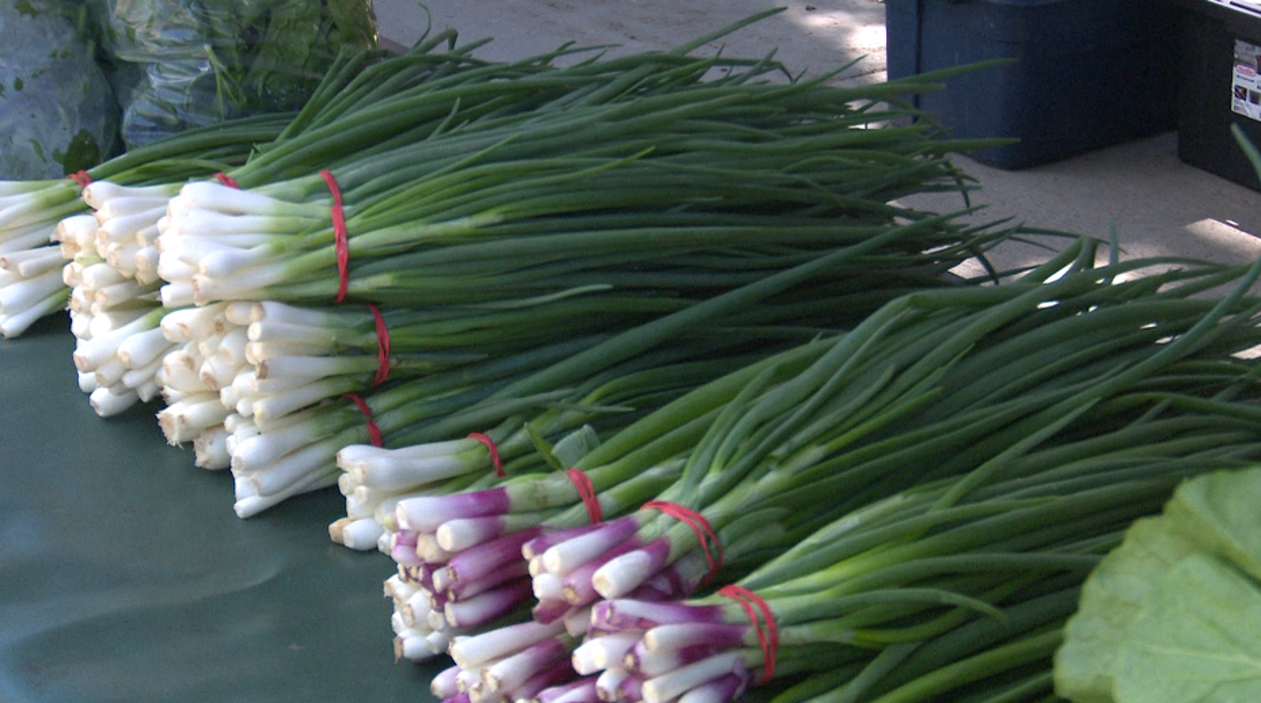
the red twist tie at (338, 236), width
Reply in plain English. -> The red twist tie at (338, 236) is roughly 0.3 inches across.
How long does the red twist tie at (338, 236) measure from end to end? Reply in plain English. -> At full length, the red twist tie at (338, 236) measures close to 2.4 inches.
What distance separates the red twist tie at (338, 236) from the camera? Reply in plain English. -> The distance between the lens and the red twist tie at (338, 236) is 32.8 inches.
Find the distance between the bunch of green onion at (538, 242) and the camera. Reply in plain English. -> The estimated depth of the bunch of green onion at (538, 242) from the camera is 32.3 inches.
What distance is there between the red twist tie at (338, 236) and the bunch of green onion at (538, 242)? Reply in plain English. -> The red twist tie at (338, 236) and the bunch of green onion at (538, 242) are 3.8 inches apart.
